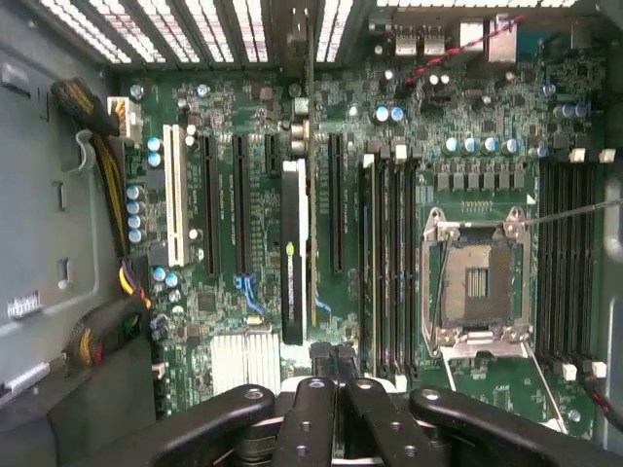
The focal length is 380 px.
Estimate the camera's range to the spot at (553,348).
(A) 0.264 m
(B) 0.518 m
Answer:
A
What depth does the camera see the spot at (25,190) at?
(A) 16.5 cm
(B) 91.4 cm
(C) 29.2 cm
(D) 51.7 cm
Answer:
A
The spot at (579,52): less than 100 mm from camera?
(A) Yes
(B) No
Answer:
B
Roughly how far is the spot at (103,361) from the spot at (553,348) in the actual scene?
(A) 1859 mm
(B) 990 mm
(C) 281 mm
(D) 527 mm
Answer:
C
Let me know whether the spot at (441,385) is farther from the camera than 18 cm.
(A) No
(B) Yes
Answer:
B
